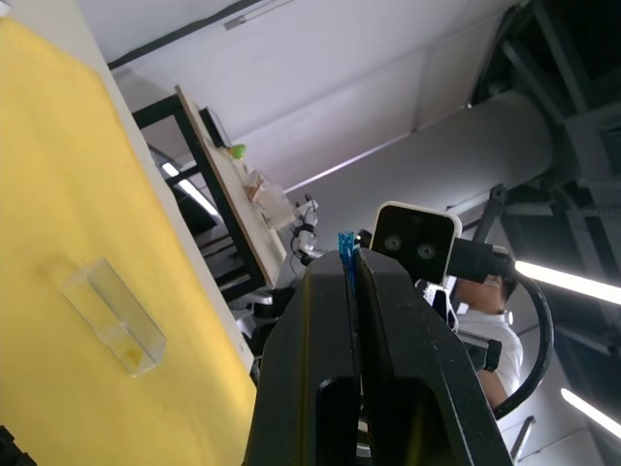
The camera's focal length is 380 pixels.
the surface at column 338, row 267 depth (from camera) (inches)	3.2
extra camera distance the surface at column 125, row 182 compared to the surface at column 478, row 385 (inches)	16.2
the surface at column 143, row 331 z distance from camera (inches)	11.4
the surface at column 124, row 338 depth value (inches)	10.8
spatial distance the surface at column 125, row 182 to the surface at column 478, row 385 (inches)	19.2
